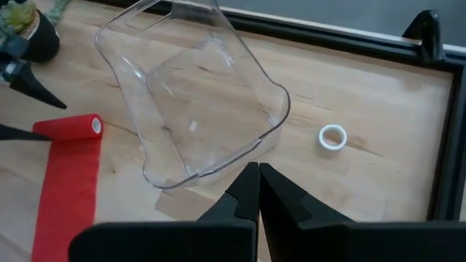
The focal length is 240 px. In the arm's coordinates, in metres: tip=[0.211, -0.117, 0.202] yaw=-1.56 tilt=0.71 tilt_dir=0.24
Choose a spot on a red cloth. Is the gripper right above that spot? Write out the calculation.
Red cloth: at (67, 206)
Going straight down, the gripper lands at: (278, 198)
Gap right in the picture: about -0.326 m
Gap up in the picture: about -0.009 m
Picture right, in the arm's axes = (cos(yaw), sin(yaw)) = (cos(-1.56), sin(-1.56)) = (0.011, -1.000)
Picture up, in the arm's axes = (-sin(yaw), cos(yaw)) = (1.000, 0.011)
Move = gap right * picture right + gap up * picture up = -0.326 * (0.011, -1.000) + (-0.009) * (1.000, 0.011) = (-0.013, 0.326) m
Target = tip + move = (0.211, -0.117) + (-0.013, 0.326) = (0.198, 0.209) m
Distance to move = sqrt((-0.013)^2 + 0.326^2) = 0.326 m
Lined up (within 0.02 m)? 0.326 >= 0.02, so no
